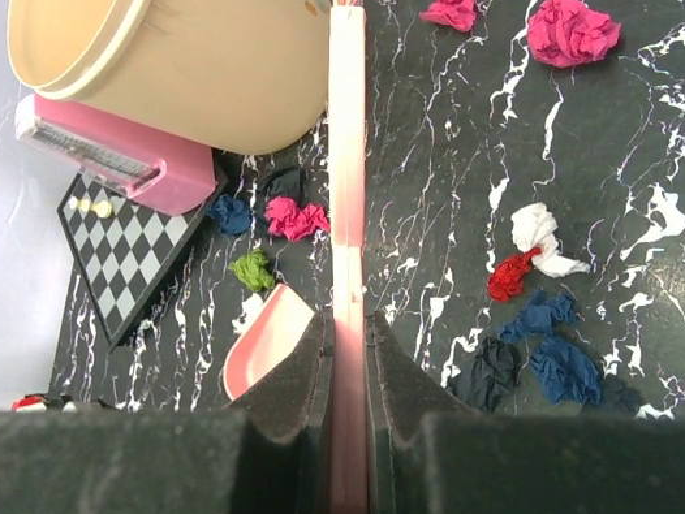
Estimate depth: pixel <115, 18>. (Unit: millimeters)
Depth: 360mm.

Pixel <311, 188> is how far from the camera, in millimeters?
556mm, roughly.

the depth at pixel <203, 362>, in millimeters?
It's roughly 627mm from the lens.

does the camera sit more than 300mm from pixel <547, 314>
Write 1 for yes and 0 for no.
1

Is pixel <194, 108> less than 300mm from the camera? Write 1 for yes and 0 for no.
0

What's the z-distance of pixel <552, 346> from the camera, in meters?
0.368m, roughly.

